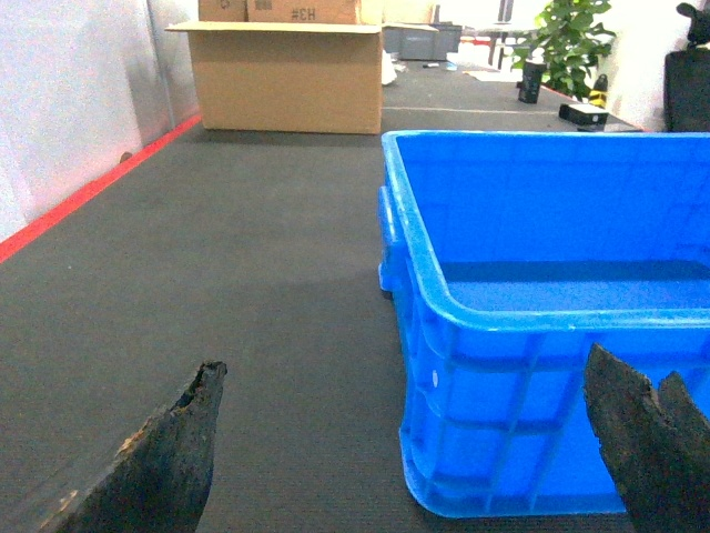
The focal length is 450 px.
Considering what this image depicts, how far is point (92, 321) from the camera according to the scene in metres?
0.46

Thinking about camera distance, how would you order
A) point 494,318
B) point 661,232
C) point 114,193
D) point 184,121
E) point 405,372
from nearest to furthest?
point 494,318
point 405,372
point 661,232
point 114,193
point 184,121

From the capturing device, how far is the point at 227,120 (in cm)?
107.7

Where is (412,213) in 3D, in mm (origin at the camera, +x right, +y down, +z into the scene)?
(31, -42, 300)

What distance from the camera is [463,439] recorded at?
25.2cm

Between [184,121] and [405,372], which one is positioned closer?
[405,372]

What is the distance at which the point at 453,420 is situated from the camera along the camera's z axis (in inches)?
9.65

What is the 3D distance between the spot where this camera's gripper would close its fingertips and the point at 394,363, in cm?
31.8

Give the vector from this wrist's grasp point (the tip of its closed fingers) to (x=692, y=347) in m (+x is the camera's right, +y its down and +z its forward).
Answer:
(0.147, 0.011, 0.112)

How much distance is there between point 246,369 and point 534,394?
0.855 feet

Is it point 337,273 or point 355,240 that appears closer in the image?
point 337,273

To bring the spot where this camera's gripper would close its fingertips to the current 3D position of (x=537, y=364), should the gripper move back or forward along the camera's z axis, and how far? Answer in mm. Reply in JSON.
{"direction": "forward", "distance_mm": 118}

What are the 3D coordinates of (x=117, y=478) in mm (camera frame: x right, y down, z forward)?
(-38, 31, 68)

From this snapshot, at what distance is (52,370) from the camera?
40.1cm

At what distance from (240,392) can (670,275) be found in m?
0.50

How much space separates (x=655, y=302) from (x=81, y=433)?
0.56m

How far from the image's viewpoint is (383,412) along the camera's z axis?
0.36 metres

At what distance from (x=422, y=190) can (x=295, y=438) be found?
0.29 meters

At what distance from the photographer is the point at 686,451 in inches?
2.94

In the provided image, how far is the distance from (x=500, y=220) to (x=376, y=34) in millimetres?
669

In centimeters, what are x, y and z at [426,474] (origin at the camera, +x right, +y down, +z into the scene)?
(3.8, 12.3, 27.8)

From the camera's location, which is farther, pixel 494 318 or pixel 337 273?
pixel 337 273

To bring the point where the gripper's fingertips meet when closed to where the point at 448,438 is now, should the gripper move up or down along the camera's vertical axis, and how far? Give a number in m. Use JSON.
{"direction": "down", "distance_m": 0.069}

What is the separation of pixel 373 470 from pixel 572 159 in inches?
14.75

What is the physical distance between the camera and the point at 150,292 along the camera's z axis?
0.51 metres

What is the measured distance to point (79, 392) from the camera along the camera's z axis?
0.38 meters

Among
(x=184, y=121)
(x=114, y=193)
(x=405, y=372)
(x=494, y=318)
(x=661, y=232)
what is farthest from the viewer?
(x=184, y=121)
